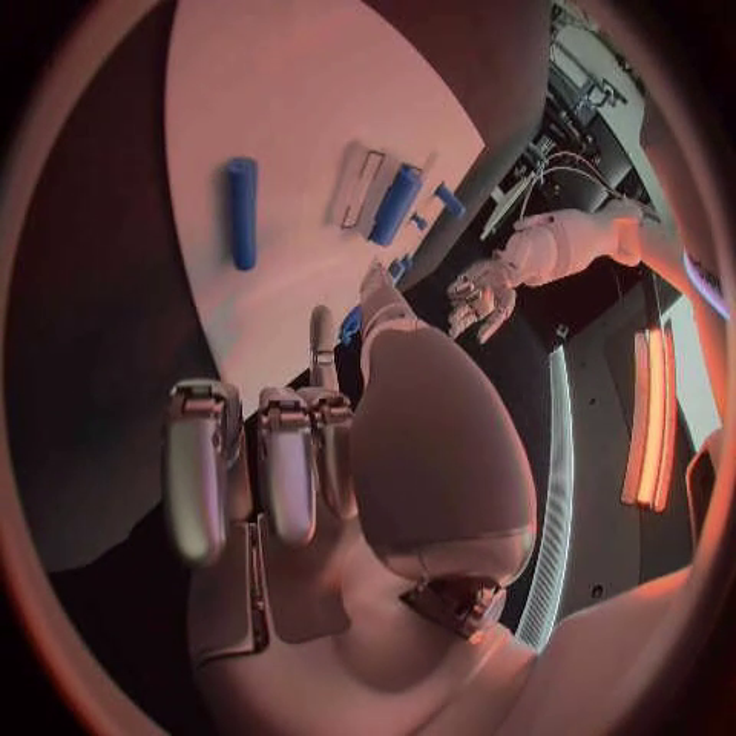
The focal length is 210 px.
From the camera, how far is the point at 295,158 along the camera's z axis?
0.297ft

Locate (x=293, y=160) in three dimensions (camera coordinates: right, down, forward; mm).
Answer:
(-39, -94, 91)

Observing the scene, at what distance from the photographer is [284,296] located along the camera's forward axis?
183 mm

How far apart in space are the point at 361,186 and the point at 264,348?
6.56 inches

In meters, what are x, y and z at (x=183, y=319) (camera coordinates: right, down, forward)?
(-0.118, -0.025, 0.104)

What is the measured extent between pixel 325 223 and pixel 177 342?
136mm

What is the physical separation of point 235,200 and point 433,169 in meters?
0.227

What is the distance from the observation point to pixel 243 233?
8.6cm

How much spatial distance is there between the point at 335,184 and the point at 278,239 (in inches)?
2.07

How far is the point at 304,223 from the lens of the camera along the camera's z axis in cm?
13.5

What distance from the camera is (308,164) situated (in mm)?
100

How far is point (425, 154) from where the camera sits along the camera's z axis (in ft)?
0.536

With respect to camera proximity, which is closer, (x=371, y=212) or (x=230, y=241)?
(x=230, y=241)

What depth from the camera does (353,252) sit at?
22.0 centimetres

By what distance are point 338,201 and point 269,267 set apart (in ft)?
0.223

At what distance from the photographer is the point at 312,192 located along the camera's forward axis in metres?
0.119

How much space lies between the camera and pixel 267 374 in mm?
268

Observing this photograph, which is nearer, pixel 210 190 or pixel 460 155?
pixel 210 190

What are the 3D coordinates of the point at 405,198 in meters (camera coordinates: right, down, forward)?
(0.036, -0.113, 0.148)

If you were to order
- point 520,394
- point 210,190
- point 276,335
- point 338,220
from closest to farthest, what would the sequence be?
point 210,190 < point 338,220 < point 276,335 < point 520,394

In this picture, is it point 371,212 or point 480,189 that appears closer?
point 371,212

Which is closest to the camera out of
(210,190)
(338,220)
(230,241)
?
(210,190)

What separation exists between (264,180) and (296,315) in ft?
0.472
